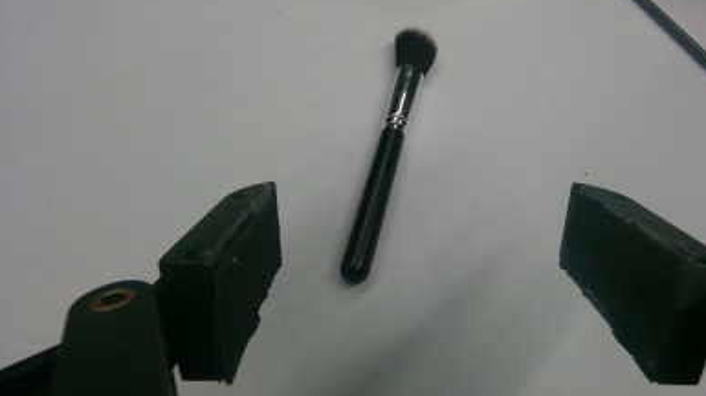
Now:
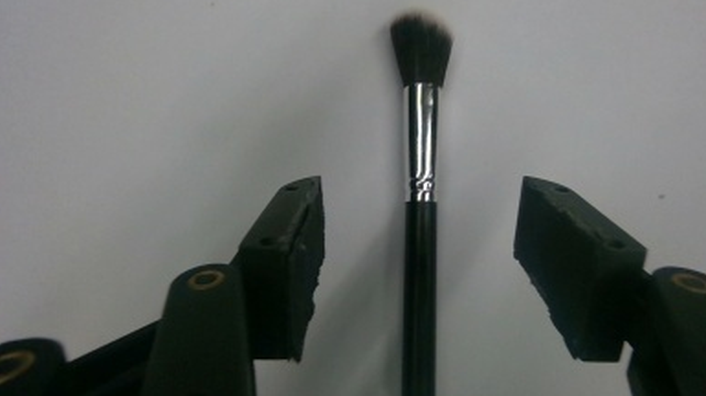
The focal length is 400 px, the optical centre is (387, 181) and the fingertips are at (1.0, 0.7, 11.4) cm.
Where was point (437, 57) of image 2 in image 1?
[424, 53]
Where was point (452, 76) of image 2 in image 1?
[433, 73]
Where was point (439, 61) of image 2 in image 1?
[425, 56]
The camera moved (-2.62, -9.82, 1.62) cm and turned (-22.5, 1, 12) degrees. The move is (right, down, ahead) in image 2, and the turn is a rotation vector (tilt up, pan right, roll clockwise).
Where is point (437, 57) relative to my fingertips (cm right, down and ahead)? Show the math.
Same point in image 1: (424, 53)
Lens distortion: small
With the camera's turn undone = (424, 53) rotated by (22.5, -1, -12) degrees = (372, -162)
Disparity in y = -162 - 57 = -219 px
Pixels from centre = -162 - 181 = -343 px
Depth = (focal length × move down - pixels from centre × move ahead) / disparity = (400 × (-9.82) - (-343) × 1.62) / (-219) = (-3928 - (-555.66)) / (-219) = -3372.34 / (-219) = 15.4 cm
Right of the camera = (x - centre x) × depth / focal length = (437 - 387) × 15.4 / 400 = 1.9 cm
Down from the camera = (y - centre y) × depth / focal length = (57 - 181) × 15.4 / 400 = -4.8 cm
From the fingertips = (right, down, depth) - fingertips = (1.9, -4.8, 15.4) - (1.0, 0.7, 11.4) = (0.9, -5.5, 4.0) cm
Between the fingers? no
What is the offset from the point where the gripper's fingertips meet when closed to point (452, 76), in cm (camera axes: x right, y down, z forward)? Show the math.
Same point in image 1: (433, 73)
Lens distortion: small
With the camera's turn undone = (433, 73) rotated by (22.5, -1, -12) degrees = (388, -135)
Disparity in y = -135 - 76 = -211 px
Pixels from centre = -135 - 181 = -316 px
Depth = (focal length × move down - pixels from centre × move ahead) / disparity = (400 × (-9.82) - (-316) × 1.62) / (-211) = (-3928 - (-511.92)) / (-211) = -3416.08 / (-211) = 16.2 cm
Right of the camera = (x - centre x) × depth / focal length = (452 - 387) × 16.2 / 400 = 2.6 cm
Down from the camera = (y - centre y) × depth / focal length = (76 - 181) × 16.2 / 400 = -4.3 cm
From the fingertips = (right, down, depth) - fingertips = (2.6, -4.3, 16.2) - (1.0, 0.7, 11.4) = (1.6, -5.0, 4.8) cm
Between the fingers? no
